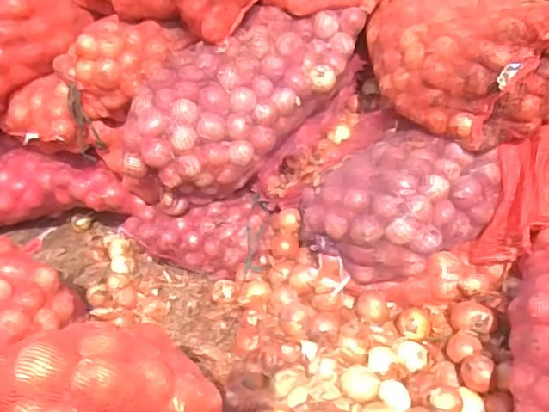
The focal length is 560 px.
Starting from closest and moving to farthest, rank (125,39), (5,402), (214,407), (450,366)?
(5,402) < (214,407) < (450,366) < (125,39)

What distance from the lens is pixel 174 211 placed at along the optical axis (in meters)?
1.44

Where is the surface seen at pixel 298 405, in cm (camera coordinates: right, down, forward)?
(4.8, 40.5, 112.2)

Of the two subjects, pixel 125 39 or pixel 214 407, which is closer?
pixel 214 407

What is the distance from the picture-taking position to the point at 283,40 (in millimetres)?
1428

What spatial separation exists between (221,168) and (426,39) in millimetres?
563

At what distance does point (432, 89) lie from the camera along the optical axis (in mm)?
1288

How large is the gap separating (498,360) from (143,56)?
1.09m

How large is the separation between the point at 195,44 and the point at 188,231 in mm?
489

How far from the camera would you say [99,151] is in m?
1.56

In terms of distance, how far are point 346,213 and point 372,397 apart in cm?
39.6

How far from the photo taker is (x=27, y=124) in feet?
5.03

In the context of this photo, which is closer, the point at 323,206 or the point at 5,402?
the point at 5,402

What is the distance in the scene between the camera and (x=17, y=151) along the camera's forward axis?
1.71m

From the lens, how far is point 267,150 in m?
1.37

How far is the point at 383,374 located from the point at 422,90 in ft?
2.12

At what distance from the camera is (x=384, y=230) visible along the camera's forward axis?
1.20 m

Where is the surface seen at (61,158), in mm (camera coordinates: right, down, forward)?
(-633, -141, 1644)

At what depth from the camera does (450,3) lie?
4.703 feet

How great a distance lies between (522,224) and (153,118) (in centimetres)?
85.3

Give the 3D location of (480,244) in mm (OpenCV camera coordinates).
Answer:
(472, 89, 1294)

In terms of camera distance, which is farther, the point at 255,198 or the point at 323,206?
the point at 255,198

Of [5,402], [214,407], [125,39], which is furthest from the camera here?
[125,39]
